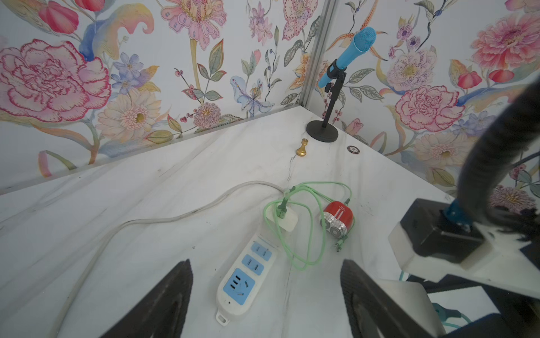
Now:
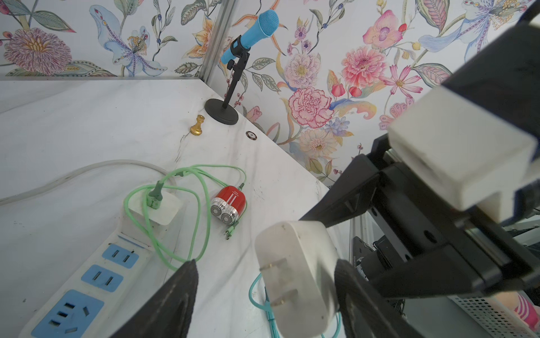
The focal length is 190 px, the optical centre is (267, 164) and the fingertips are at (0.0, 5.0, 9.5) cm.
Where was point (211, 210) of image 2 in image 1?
[320, 223]
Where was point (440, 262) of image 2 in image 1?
out of view
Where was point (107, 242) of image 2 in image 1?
[252, 240]
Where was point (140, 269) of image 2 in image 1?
[273, 263]
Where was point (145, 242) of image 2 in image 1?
[275, 243]
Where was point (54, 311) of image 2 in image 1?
[231, 279]
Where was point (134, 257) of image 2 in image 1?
[268, 253]
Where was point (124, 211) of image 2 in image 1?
[263, 219]
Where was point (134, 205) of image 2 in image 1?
[268, 215]
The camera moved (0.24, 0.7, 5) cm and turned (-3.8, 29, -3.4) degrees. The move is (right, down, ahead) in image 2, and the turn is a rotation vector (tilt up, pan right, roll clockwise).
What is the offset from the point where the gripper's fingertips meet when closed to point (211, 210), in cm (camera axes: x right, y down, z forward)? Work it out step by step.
In image 1: (320, 223)
Lens distortion: small
Corrected for the turn = (320, 223) rotated by (3.8, -29, 3.4) degrees = (218, 209)
Shift in x = 218 - 211 = 7 px, too small to triangulate
Depth by eye ≈ 33.8 cm
Right of the camera ≈ -10.0 cm
Down from the camera ≈ 7.6 cm
From the fingertips = (right, down, depth) - fingertips = (-10.0, 7.6, 33.8) - (0.0, 5.0, 9.5) = (-10.0, 2.6, 24.3) cm
Between the fingers? no
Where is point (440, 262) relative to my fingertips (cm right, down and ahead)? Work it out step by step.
In image 1: out of view, so can't triangulate
Depth by eye ≈ 9.4 cm
Right of the camera ≈ 8.6 cm
Down from the camera ≈ 4.5 cm
From the fingertips = (right, down, depth) - fingertips = (8.6, 4.5, 9.4) - (0.0, 5.0, 9.5) = (8.6, -0.5, -0.1) cm
Between the fingers? no
